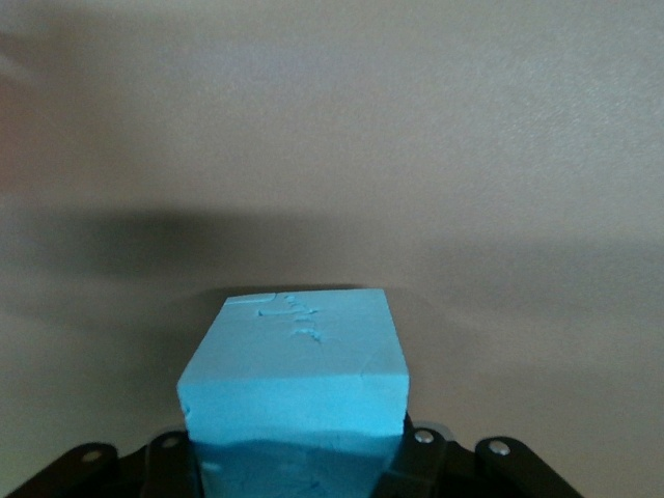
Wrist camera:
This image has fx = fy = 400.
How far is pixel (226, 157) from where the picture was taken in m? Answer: 0.181 m
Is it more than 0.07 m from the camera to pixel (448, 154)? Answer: yep
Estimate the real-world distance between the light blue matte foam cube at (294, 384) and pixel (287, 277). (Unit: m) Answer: 0.090 m
